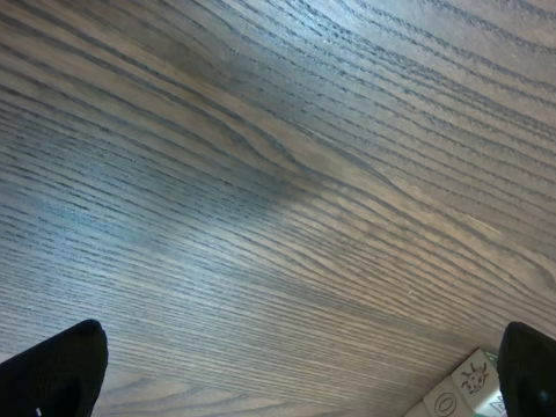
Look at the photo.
Identify whichever of the point at (422, 290) and the point at (276, 148) lies farther from the camera.
point at (422, 290)
Estimate depth: the point at (452, 311). Measure in cm.
22.9
In this picture, how far from the camera is the point at (320, 133) (cm)?
15.6
